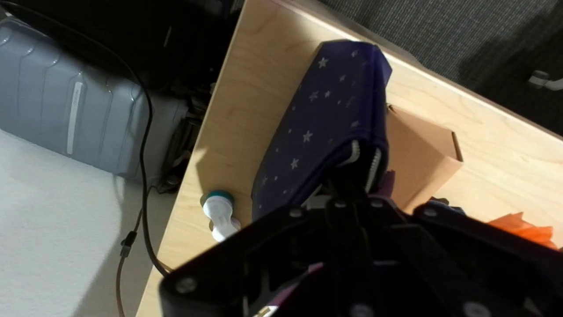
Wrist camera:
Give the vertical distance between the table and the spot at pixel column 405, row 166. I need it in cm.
5.2
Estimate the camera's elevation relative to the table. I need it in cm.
24.9
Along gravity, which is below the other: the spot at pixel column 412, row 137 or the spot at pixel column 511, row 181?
spot at pixel column 511, row 181
